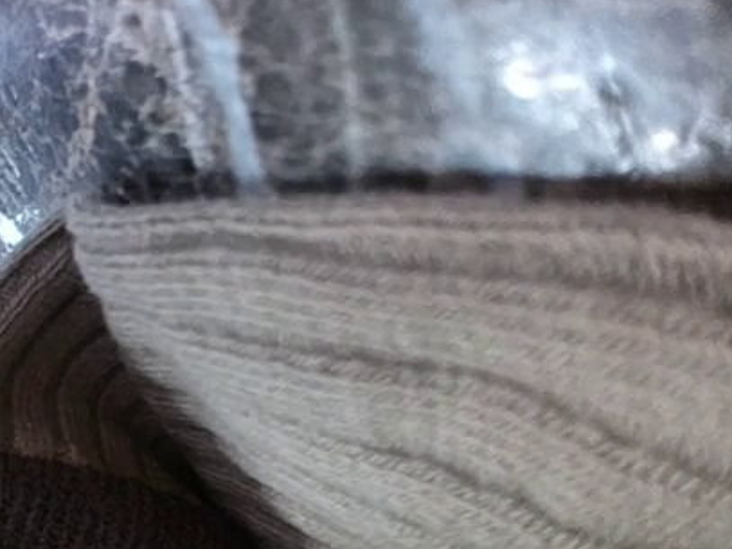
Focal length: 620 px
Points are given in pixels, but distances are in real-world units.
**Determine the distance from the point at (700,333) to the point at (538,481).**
Roughly 0.6 in.

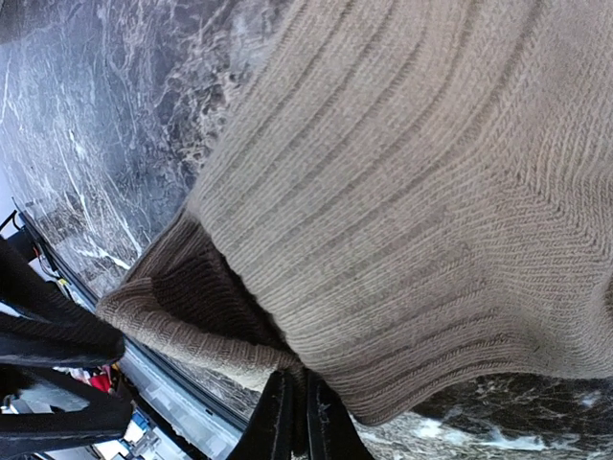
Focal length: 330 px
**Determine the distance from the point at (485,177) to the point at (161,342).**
Roughly 3.2 in.

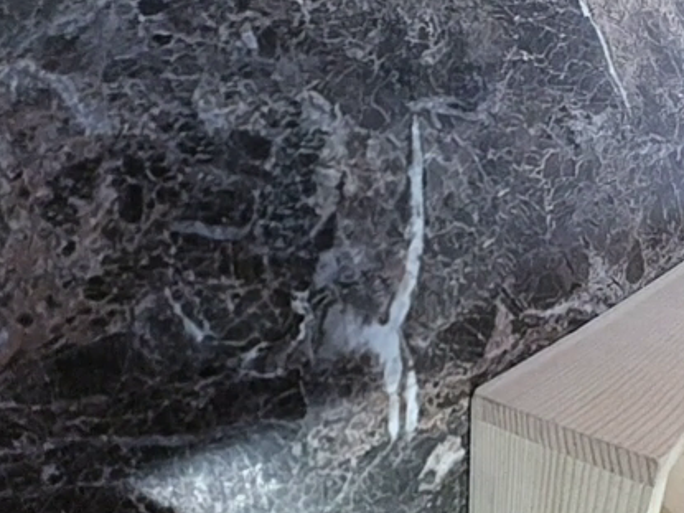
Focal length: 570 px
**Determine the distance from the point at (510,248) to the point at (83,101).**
Roughly 4.2 in.

